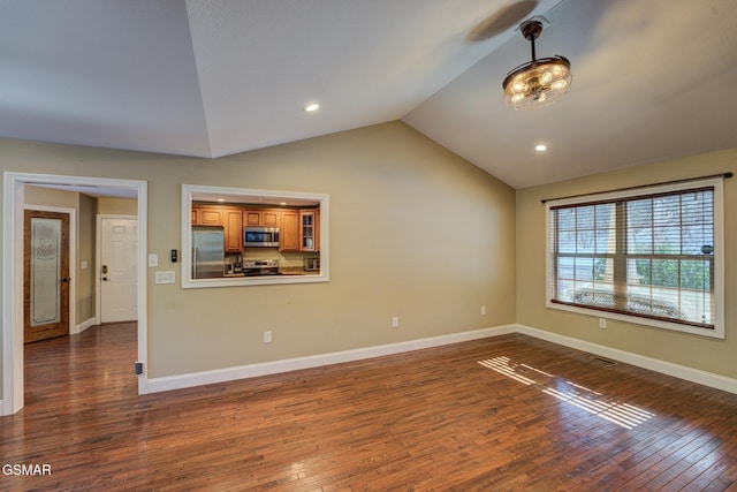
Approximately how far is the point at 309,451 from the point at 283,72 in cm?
264

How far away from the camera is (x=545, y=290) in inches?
196

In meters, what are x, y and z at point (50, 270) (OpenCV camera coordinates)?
(-5.08, 0.39, 5.05)

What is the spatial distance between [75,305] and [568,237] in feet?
26.4

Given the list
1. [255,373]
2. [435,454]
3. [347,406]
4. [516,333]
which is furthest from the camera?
[516,333]

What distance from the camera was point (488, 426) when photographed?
2.58 meters

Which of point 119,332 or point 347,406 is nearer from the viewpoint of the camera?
point 347,406

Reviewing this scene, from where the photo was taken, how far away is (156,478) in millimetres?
2006

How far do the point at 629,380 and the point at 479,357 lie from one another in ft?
5.09

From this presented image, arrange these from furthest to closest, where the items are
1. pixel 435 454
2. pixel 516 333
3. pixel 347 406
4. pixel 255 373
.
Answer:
pixel 516 333, pixel 255 373, pixel 347 406, pixel 435 454

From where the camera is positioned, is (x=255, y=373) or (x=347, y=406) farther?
(x=255, y=373)

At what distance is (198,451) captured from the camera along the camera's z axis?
228 cm

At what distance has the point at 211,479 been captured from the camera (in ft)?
6.56

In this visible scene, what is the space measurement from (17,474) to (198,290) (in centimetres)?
171

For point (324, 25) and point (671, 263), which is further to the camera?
point (671, 263)

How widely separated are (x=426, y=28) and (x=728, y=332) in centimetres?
414

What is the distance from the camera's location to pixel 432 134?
4477mm

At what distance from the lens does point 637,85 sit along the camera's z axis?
107 inches

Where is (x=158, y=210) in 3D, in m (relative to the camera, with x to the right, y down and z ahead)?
(-2.12, -0.36, 3.19)

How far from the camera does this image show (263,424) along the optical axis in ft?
8.61

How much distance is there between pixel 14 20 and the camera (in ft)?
4.09

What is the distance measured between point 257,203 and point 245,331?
3259mm

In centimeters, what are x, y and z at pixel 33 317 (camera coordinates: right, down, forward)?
(-512, 109, 484)
